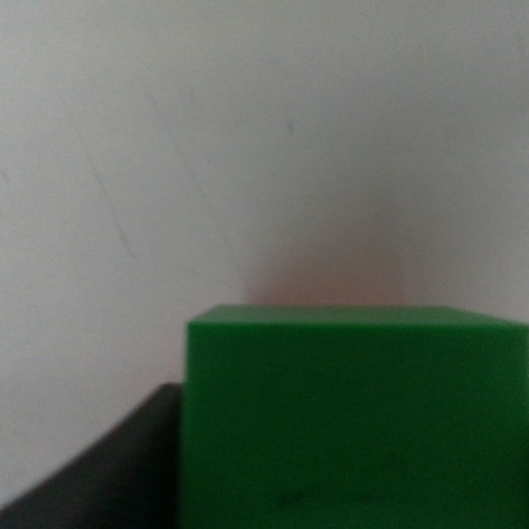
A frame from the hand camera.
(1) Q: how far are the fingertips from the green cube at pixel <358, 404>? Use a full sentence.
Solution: From the end effector fingertips to the green cube at pixel <358, 404> it is 3.0 centimetres.
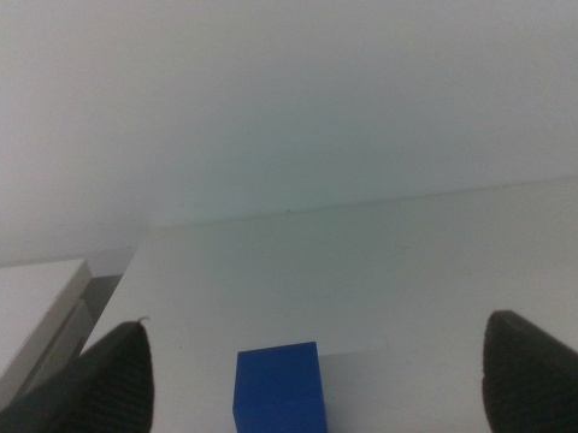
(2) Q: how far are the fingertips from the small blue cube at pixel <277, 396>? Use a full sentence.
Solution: From the end effector fingertips to the small blue cube at pixel <277, 396> it is 20.1 centimetres.
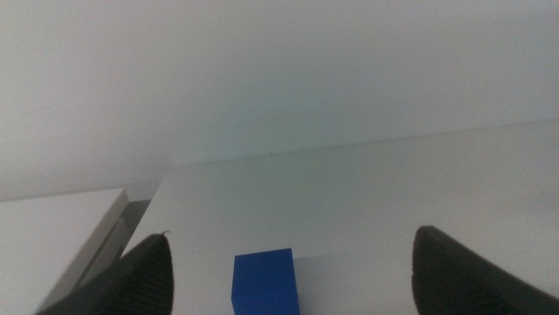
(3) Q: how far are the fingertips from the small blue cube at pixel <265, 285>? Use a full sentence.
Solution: From the end effector fingertips to the small blue cube at pixel <265, 285> it is 20.3 centimetres.
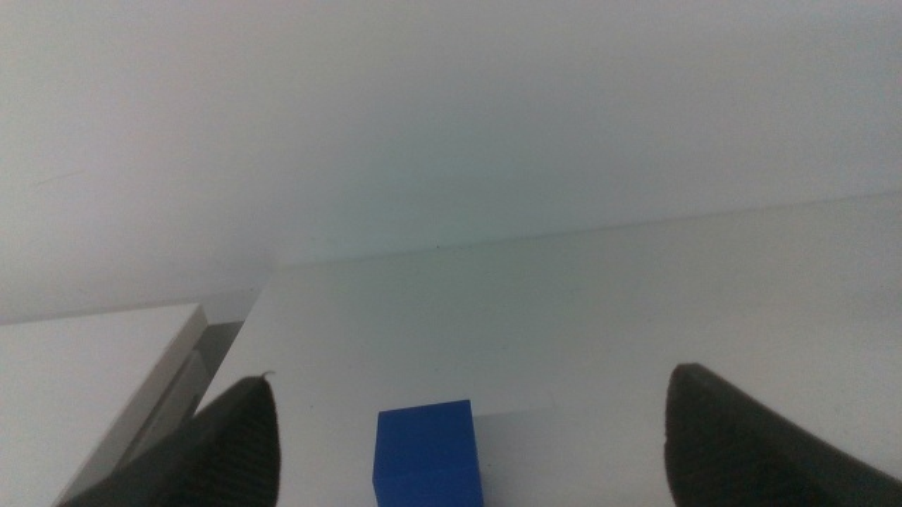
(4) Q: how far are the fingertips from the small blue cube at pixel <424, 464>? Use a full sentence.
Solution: From the end effector fingertips to the small blue cube at pixel <424, 464> it is 20.1 centimetres.
